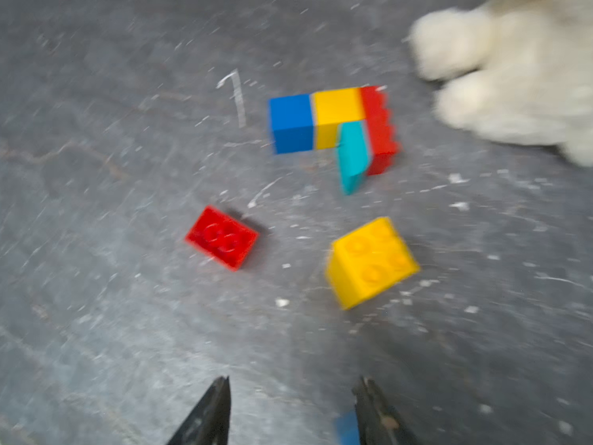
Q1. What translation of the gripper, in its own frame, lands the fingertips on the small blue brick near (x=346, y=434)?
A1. right 0.032 m, down 0.103 m, forward 0.043 m

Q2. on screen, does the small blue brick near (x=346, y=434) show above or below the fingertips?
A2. below

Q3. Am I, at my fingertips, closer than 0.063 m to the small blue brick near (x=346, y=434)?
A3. no

